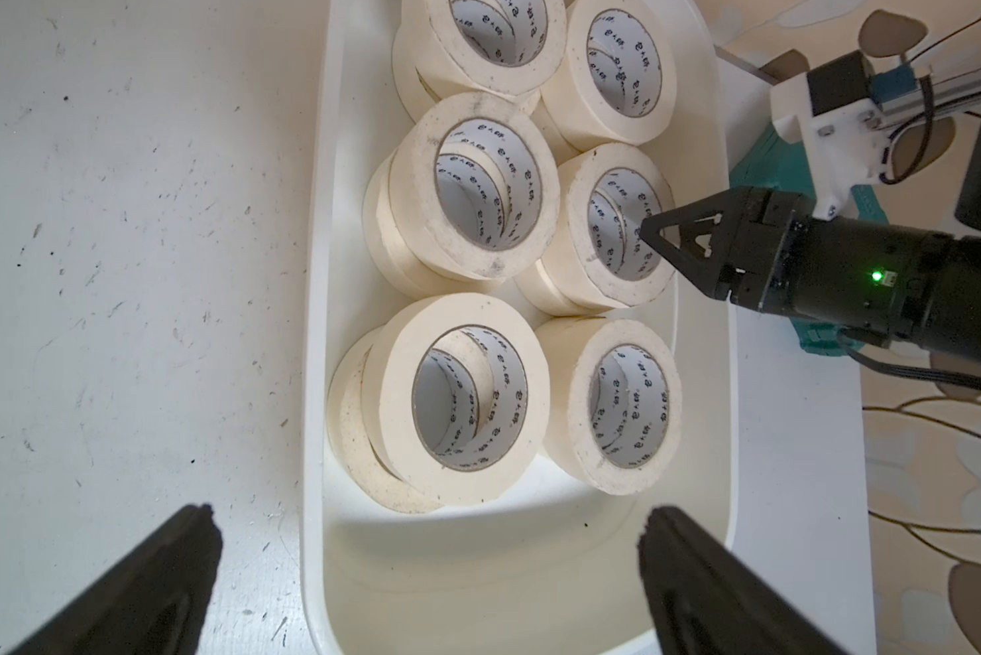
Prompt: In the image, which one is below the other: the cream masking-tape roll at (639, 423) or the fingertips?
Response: The fingertips

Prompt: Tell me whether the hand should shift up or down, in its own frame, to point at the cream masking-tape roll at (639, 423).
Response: Down

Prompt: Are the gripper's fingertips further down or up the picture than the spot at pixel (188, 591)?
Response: Up

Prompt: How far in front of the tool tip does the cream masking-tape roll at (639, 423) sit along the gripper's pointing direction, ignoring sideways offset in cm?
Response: 19.9 cm

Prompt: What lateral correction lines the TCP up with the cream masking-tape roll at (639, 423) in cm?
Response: Right: 16.3 cm

